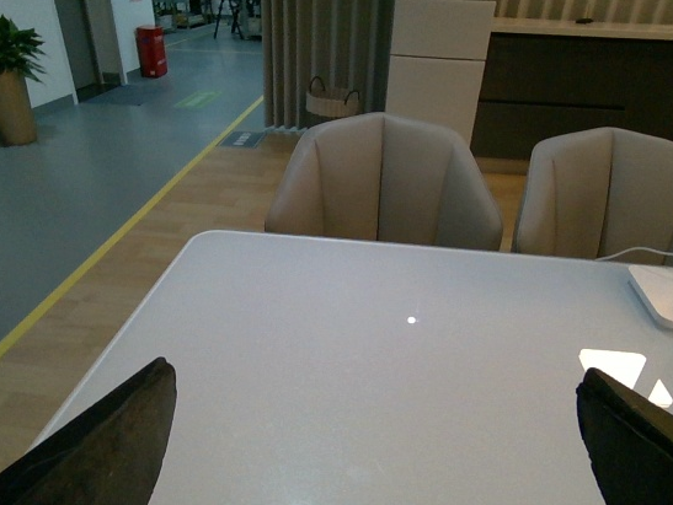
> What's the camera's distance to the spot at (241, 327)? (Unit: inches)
25.5 in.
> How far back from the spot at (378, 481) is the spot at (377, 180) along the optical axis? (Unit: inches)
19.8 in.
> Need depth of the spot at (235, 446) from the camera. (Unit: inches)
18.6 in.
